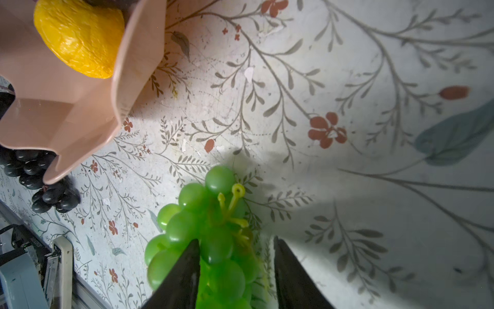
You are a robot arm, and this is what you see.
Gripper fingertips to the fruit bowl seen at <80, 114>, straight line: at most 10 cm? True or false? false
Which side of the image should the lemon seen at <80, 40> move toward to become horizontally centred? right
The fruit bowl seen at <80, 114> stays where it is. Does the lemon seen at <80, 40> need to move up or down in the image to get there? down
